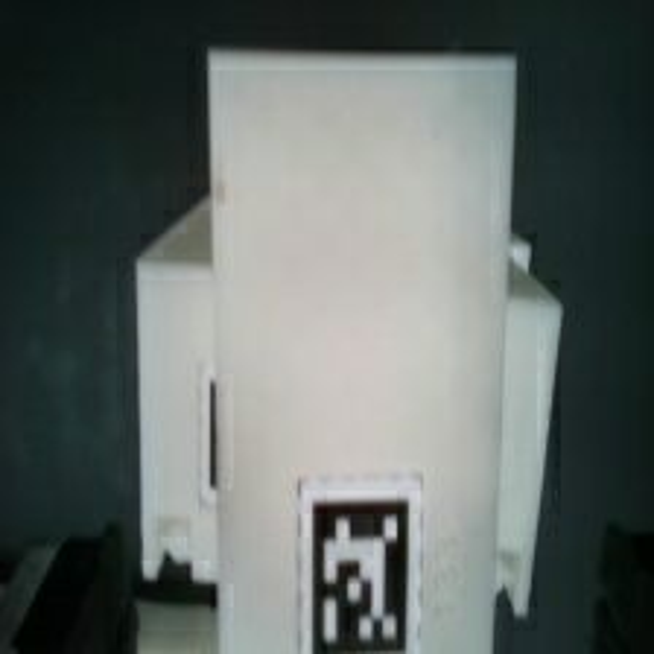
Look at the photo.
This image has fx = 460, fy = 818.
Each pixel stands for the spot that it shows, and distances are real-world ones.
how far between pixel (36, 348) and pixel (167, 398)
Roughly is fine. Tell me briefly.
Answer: Close to 19 centimetres.
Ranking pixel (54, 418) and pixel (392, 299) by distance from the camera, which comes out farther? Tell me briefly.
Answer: My answer is pixel (54, 418).
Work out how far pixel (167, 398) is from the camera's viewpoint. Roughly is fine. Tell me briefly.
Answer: Around 13 centimetres.
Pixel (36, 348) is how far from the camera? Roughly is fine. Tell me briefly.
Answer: About 27 centimetres.
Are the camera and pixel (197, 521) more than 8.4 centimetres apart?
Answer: yes
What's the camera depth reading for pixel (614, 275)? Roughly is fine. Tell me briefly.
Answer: The camera is 27 centimetres from pixel (614, 275).
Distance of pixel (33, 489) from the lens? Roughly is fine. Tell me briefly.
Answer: The depth is 28 centimetres.
